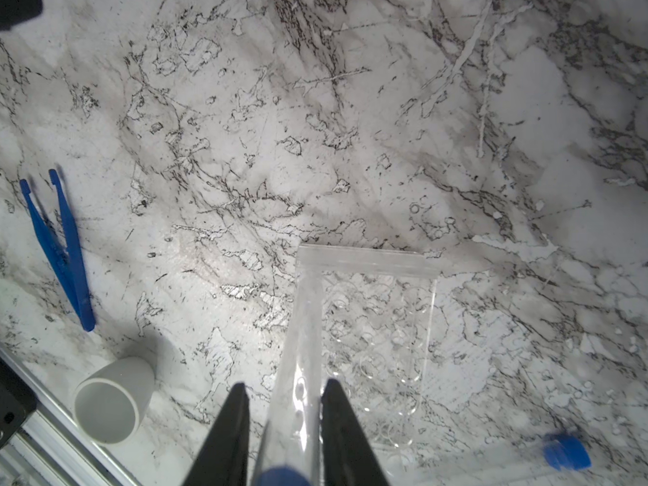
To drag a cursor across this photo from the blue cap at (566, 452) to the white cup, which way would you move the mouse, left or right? Left.
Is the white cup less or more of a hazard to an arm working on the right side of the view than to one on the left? Less.
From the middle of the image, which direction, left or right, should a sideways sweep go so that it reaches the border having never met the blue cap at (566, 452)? Left.
